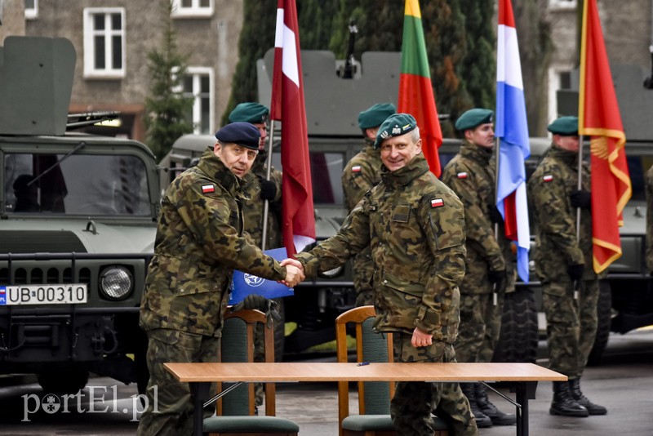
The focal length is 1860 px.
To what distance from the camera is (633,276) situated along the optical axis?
592 inches

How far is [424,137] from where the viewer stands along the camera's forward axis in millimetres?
12542

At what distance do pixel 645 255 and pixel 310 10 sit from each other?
32.2ft

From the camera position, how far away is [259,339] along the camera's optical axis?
37.3ft

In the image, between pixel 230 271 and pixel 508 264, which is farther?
pixel 508 264

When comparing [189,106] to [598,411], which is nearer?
[598,411]

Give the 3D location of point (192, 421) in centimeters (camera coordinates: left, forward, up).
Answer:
(64, 889, -97)

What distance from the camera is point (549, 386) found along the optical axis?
1424cm

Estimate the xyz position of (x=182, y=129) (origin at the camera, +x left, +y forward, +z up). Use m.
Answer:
(2.06, 26.51, 1.26)

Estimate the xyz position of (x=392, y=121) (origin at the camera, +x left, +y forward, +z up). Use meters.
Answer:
(-0.32, 8.94, 0.47)

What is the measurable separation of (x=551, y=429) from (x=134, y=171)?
3.36m

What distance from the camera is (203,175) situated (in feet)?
29.5

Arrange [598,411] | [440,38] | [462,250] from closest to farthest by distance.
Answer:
1. [462,250]
2. [598,411]
3. [440,38]

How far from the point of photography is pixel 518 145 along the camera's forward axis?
12.7 metres

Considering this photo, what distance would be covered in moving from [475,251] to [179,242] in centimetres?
334

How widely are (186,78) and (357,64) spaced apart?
2252cm

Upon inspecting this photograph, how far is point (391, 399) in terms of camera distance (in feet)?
28.8

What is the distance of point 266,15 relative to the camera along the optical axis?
26.5m

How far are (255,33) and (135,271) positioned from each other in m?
15.9

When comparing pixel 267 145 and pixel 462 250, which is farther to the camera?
pixel 267 145

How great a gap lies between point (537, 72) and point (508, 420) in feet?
47.9

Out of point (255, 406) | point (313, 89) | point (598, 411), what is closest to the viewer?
point (255, 406)

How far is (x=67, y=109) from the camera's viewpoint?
1262 cm
